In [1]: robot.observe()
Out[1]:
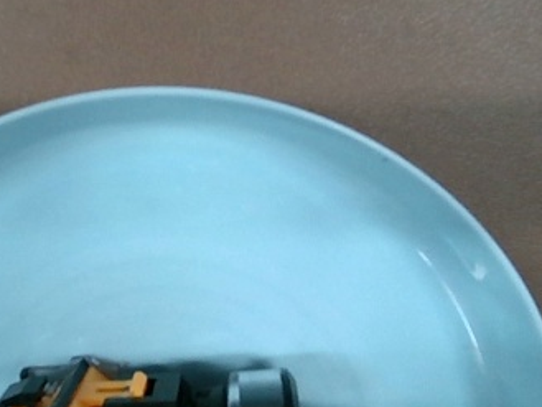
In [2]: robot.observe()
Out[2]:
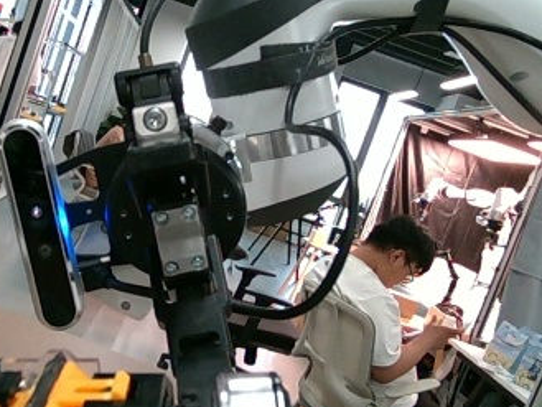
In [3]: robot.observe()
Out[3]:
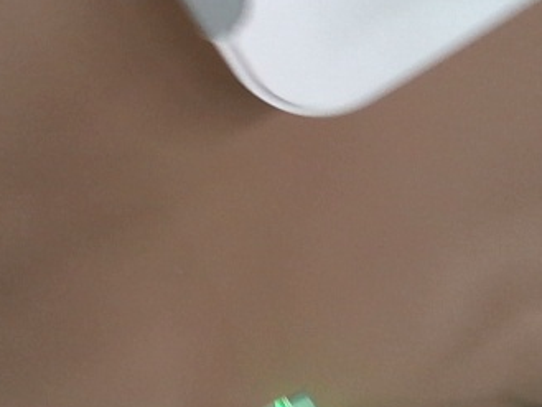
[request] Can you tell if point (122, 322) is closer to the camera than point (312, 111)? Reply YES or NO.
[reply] NO
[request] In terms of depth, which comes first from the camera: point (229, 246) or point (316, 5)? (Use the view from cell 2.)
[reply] point (229, 246)
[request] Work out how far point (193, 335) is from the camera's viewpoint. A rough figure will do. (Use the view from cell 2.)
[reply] 32 centimetres
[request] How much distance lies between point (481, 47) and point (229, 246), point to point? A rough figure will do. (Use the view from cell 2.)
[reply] 26 centimetres
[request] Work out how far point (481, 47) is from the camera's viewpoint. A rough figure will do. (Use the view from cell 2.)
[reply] 49 centimetres
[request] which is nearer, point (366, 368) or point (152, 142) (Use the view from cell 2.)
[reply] point (152, 142)
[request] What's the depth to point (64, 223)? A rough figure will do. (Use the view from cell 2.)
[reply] 31 centimetres
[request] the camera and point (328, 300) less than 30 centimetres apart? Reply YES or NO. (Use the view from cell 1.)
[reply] YES
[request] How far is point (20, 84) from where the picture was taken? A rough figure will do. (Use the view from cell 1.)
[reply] 14 centimetres
